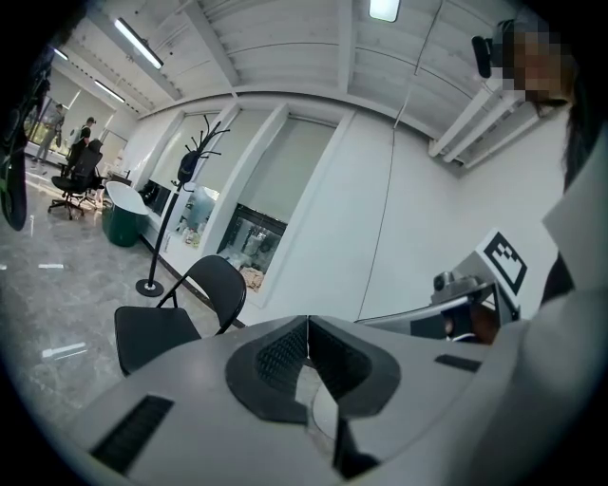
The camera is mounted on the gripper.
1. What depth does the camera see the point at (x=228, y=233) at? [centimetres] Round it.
165cm
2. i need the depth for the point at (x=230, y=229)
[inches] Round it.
65in
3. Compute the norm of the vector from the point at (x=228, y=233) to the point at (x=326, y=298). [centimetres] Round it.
136cm
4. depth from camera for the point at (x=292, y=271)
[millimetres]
1238mm
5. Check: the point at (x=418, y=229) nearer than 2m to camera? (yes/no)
Yes
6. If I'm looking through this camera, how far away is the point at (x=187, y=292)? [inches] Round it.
51in
